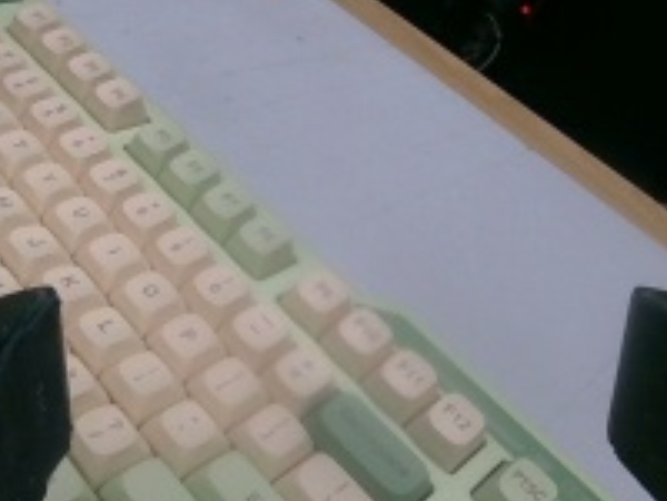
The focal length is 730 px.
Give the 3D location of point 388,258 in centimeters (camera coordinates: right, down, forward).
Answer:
(2.4, 0.4, 32.3)

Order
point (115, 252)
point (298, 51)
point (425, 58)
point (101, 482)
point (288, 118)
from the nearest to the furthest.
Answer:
point (101, 482)
point (115, 252)
point (288, 118)
point (298, 51)
point (425, 58)

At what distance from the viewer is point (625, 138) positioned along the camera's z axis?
1.751 meters

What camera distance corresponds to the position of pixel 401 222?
35.0 centimetres

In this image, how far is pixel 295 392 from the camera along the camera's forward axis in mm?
201

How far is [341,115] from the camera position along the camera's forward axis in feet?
1.336

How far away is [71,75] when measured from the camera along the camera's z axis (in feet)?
0.905

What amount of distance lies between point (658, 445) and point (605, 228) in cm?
34.6

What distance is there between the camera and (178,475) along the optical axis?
176mm

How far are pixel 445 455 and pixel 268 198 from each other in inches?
6.20

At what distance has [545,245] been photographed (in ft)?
1.248

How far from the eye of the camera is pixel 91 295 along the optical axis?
204mm

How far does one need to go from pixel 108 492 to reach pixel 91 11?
0.304m

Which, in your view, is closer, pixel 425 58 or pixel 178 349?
pixel 178 349

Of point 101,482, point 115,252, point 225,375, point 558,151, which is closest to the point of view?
point 101,482

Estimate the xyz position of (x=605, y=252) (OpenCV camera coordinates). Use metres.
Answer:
(0.143, 0.002, 0.397)

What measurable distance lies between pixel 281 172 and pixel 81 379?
0.594 ft

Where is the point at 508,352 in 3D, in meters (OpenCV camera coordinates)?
(0.072, 0.043, 0.306)

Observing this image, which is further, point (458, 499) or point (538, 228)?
point (538, 228)

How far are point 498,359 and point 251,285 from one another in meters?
0.119

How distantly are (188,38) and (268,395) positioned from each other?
0.885ft

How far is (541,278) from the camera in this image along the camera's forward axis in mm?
357

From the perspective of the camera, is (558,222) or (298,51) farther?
(298,51)
